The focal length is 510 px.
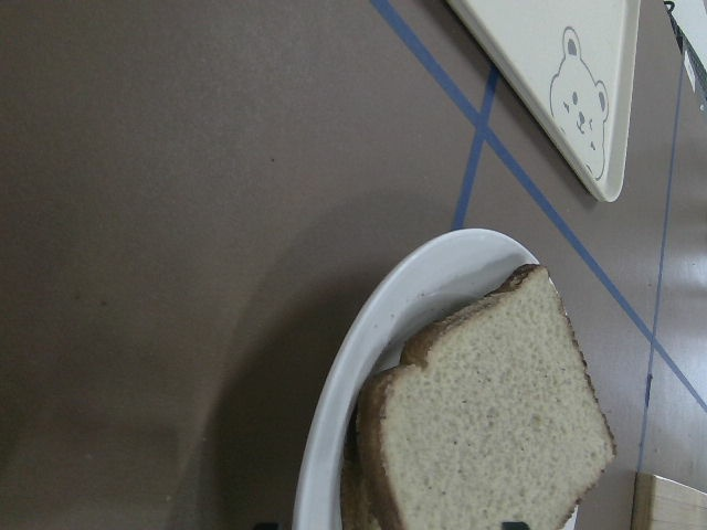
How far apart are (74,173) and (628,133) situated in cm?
45.7

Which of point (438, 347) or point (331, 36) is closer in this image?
point (438, 347)

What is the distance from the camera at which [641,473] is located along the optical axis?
1.679 feet

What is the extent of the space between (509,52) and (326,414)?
0.896 ft

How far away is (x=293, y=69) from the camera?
0.664 ft

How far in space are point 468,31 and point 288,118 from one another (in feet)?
0.502

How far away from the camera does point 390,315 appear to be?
0.182 metres

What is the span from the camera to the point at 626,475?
49.0 centimetres

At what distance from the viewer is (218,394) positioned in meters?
0.177

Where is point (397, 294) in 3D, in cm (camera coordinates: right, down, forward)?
(1.6, 1.0, 18.3)

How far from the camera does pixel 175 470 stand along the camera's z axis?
0.543 ft

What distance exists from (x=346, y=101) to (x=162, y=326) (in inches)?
4.86

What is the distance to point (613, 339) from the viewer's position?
0.465 metres

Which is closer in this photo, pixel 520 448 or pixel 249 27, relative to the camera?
pixel 249 27

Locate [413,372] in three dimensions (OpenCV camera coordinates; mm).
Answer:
(21, 36, 175)

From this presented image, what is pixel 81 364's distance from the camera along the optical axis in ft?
0.479

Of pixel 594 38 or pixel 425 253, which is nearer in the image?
pixel 425 253

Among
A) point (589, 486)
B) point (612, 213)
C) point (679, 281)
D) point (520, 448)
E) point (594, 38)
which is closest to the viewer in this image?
point (520, 448)

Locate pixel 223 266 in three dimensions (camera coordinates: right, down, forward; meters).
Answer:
(-0.045, 0.000, 0.179)

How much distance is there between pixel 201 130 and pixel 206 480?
11.9 cm

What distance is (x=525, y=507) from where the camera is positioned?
0.666ft

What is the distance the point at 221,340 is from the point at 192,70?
0.092 metres

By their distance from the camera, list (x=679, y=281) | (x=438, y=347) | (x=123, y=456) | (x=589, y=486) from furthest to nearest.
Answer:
(x=679, y=281) > (x=589, y=486) > (x=438, y=347) > (x=123, y=456)
